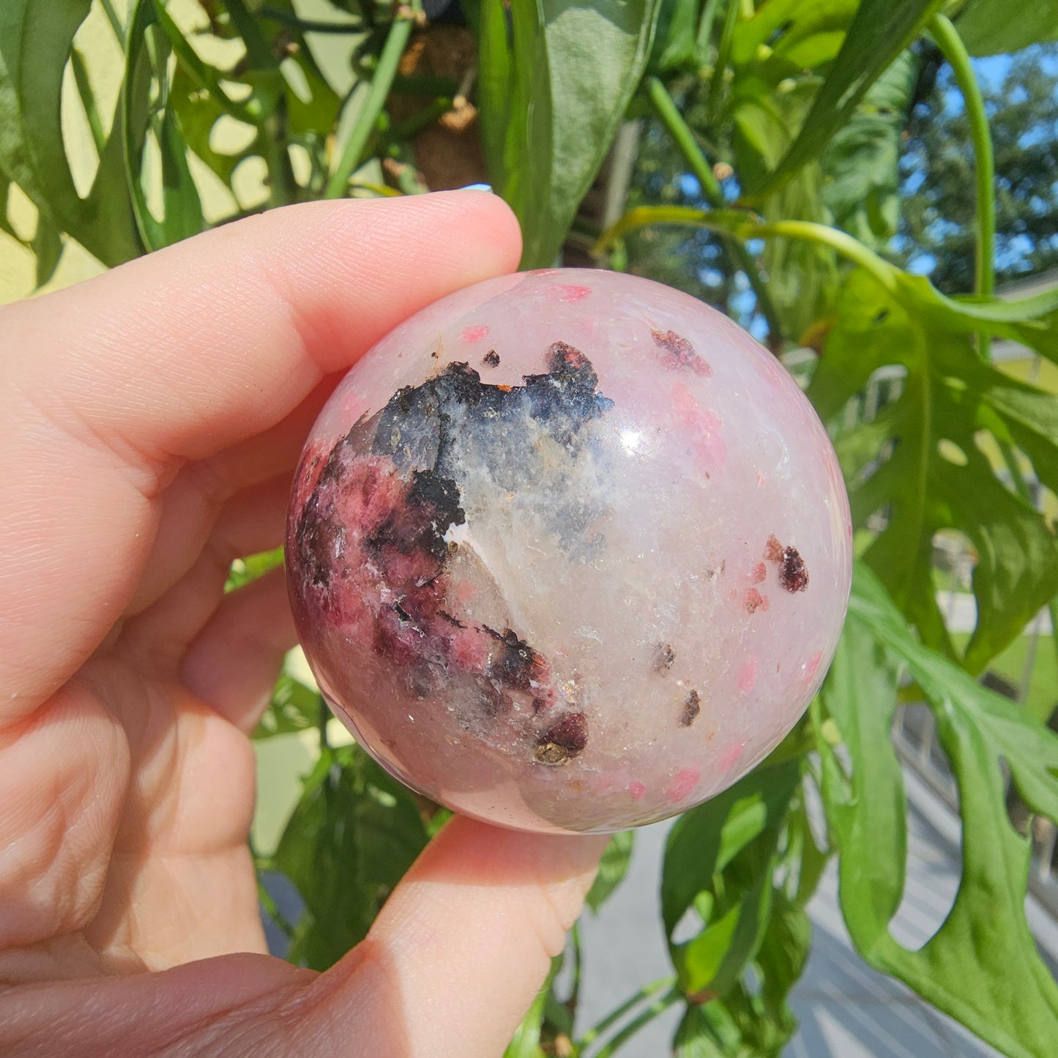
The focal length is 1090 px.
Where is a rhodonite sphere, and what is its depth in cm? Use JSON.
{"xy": [570, 549], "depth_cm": 12.3}
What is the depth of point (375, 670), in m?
0.131
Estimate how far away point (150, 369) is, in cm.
14.9
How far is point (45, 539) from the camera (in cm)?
14.1
